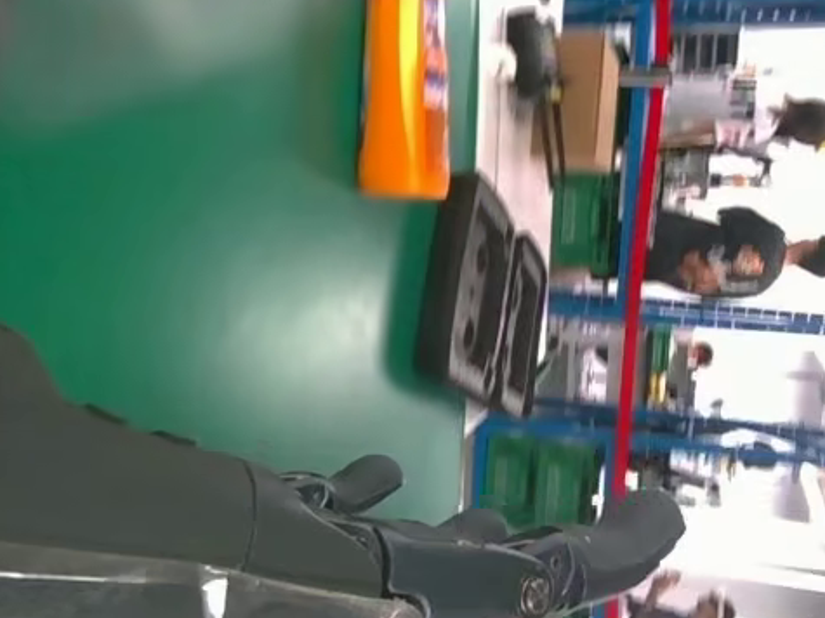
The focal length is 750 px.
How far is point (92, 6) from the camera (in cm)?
38.8
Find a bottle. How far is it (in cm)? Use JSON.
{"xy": [403, 138], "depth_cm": 66.4}
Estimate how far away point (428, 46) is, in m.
0.659
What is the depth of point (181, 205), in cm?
47.6
